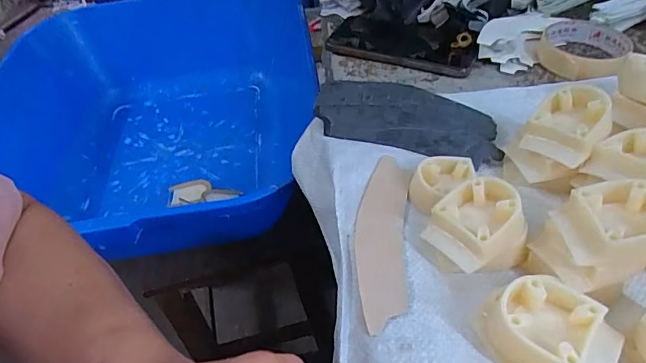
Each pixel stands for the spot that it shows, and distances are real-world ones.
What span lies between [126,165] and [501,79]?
25.00 inches

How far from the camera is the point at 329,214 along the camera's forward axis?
399mm

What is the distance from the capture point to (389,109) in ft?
1.385

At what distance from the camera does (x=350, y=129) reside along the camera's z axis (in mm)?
422

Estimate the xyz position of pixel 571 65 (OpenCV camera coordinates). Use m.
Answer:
(0.256, -0.120, 0.483)

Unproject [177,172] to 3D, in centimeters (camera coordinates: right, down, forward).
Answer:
(-24.4, -1.6, 78.8)

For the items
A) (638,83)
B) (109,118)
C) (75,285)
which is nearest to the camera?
(75,285)

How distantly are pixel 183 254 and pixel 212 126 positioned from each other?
11.70 inches

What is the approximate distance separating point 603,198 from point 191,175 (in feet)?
2.063

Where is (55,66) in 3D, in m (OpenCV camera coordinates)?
(-0.504, -0.217, 0.886)

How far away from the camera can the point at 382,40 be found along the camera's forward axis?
0.601m

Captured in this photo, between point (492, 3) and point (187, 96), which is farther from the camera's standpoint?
point (187, 96)

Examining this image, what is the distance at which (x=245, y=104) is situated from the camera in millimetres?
932

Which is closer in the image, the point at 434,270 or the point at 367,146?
the point at 434,270

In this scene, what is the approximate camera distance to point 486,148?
0.392m

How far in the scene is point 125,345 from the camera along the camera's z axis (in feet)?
0.733

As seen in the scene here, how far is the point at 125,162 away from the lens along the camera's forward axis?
0.830 metres

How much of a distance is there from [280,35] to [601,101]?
635mm

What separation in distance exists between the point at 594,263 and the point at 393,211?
0.447ft

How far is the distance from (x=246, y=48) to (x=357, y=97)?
569mm

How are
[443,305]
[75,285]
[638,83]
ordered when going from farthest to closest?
[638,83] → [443,305] → [75,285]

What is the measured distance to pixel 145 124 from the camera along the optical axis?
89.6 centimetres

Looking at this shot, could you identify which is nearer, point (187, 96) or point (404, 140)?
point (404, 140)
